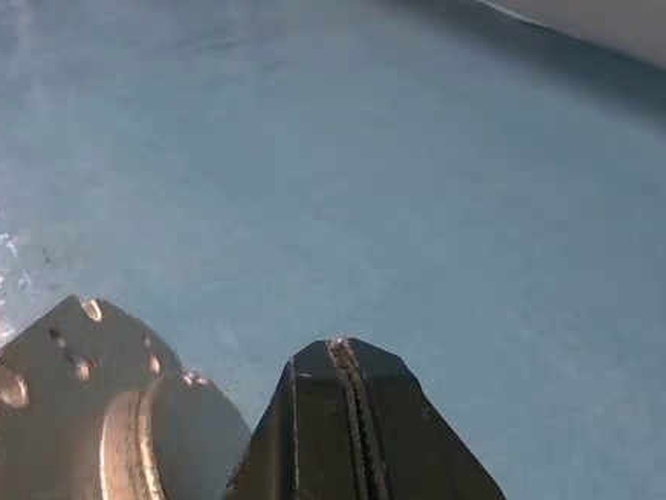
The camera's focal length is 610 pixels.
Query: How much distance separates the camera from the spot at (x=292, y=187)? Tell me briefly.
Result: 35.4 centimeters, roughly.
Query: How far is the spot at (x=268, y=413) from me, looking through this camera? Answer in a sentence.
Result: I'd estimate 8.0 centimeters.
Query: Does the spot at (x=570, y=297) lie beyond 70 centimeters of the camera?
Result: nope
